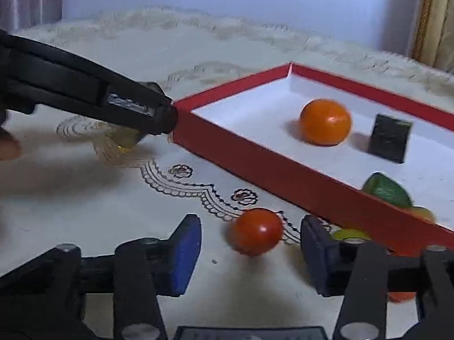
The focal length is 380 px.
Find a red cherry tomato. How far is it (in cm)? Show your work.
Pixel: (257, 230)
Endpoints: (235, 249), (277, 214)
Apparent size = √((277 - 235)² + (249 - 214)²) = 55 px
Real size ≈ 3.1 cm
Distance from the camera = focal length × real size / apparent size = 380 × 3.1 / 55 = 21.4 cm
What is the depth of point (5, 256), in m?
0.17
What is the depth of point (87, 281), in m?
0.08
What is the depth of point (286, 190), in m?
0.24
